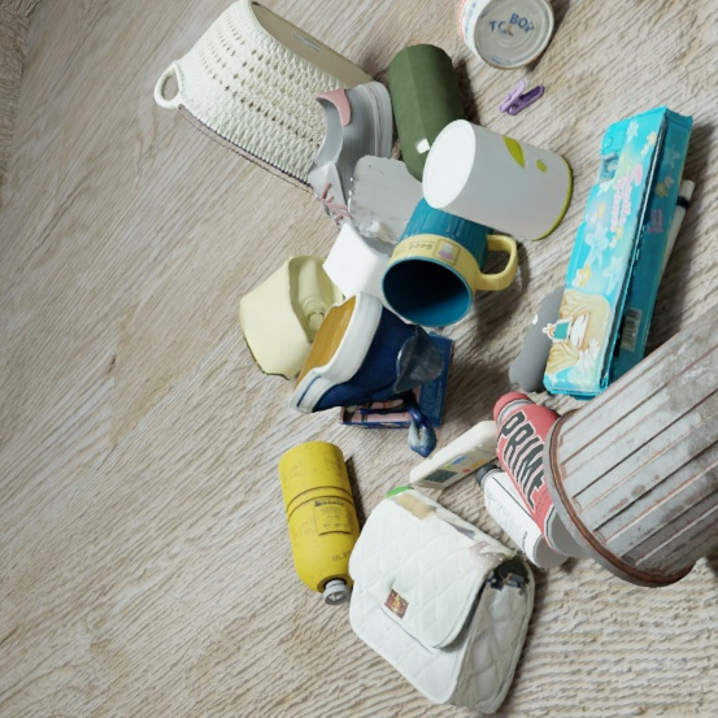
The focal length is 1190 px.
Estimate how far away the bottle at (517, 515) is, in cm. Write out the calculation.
Opposite edges: (479, 469), (554, 570)
Physical size: about 10.1 cm
Size in the image = sqrt((554 - 479)^2 + (570 - 469)^2) = 126 px
Distance = focal length * physical size / size in the image = 1190 * 10.1 / 126 = 95.4 cm
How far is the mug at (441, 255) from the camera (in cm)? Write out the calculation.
Opposite edges: (402, 234), (512, 282)
Physical size: about 10.9 cm
Size in the image = sqrt((512 - 402)^2 + (282 - 234)^2) = 120 px
Distance = focal length * physical size / size in the image = 1190 * 10.9 / 120 = 108.1 cm
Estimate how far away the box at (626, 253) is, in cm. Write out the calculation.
Opposite edges: (659, 106), (585, 397)
Physical size: about 23.2 cm
Size in the image = sqrt((659 - 585)^2 + (397 - 106)^2) = 300 px
Distance = focal length * physical size / size in the image = 1190 * 23.2 / 300 = 92.0 cm
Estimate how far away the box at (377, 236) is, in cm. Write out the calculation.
Opposite edges: (395, 158), (351, 296)
Physical size: about 14.5 cm
Size in the image = sqrt((395 - 351)^2 + (296 - 158)^2) = 145 px
Distance = focal length * physical size / size in the image = 1190 * 14.5 / 145 = 119.0 cm
